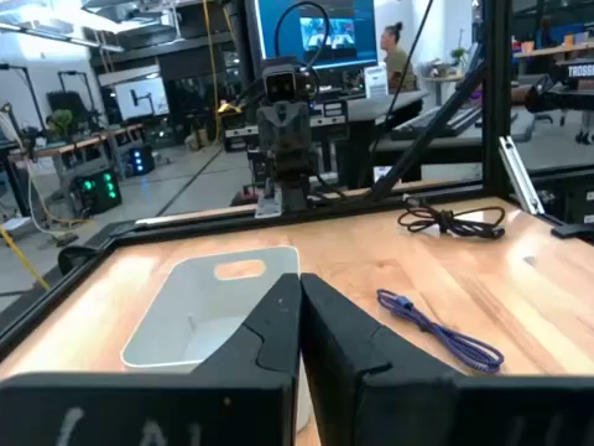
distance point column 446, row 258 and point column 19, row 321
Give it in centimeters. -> about 56.5 cm
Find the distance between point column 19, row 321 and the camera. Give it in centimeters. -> about 48.6 cm
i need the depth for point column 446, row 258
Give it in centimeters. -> about 54.4 cm
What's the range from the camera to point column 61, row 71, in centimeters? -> about 488.0 cm
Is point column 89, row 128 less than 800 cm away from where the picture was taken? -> yes
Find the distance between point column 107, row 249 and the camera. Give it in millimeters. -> about 715 mm
